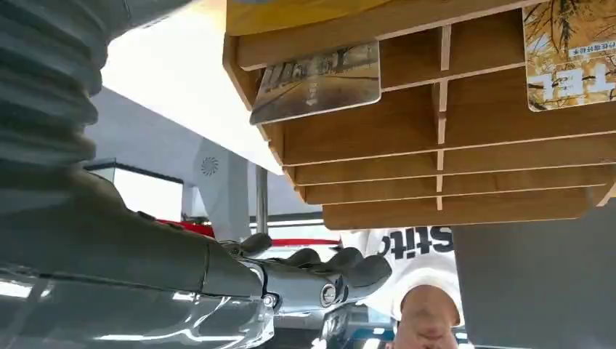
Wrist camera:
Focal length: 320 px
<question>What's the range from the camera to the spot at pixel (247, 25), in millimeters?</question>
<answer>146 millimeters</answer>
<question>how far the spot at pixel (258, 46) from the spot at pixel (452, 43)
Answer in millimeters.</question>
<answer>90 millimeters</answer>
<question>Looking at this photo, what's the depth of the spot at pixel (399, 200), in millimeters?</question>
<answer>254 millimeters</answer>
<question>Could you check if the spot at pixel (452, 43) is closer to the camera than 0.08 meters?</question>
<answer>no</answer>
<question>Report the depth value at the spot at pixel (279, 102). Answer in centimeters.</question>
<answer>13.0 centimeters</answer>
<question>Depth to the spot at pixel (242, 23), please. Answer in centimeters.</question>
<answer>14.7 centimeters</answer>
